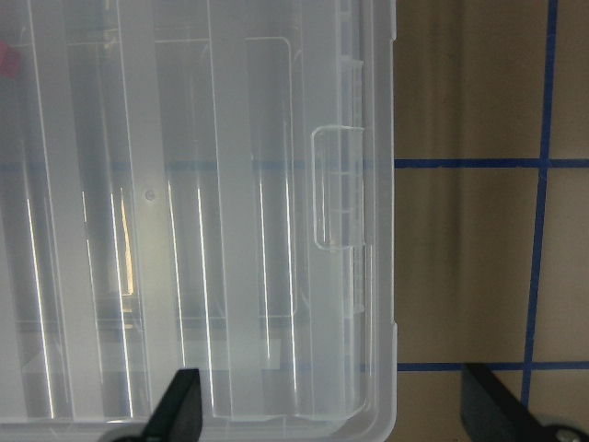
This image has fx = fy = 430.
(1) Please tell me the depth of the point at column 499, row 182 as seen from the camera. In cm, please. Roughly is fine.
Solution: 48cm
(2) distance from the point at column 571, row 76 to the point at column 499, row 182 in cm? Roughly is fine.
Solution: 14cm
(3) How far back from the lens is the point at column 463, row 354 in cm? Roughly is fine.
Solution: 51cm
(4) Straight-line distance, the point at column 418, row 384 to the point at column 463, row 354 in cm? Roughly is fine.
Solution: 6cm
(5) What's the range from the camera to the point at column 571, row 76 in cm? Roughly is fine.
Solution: 46cm
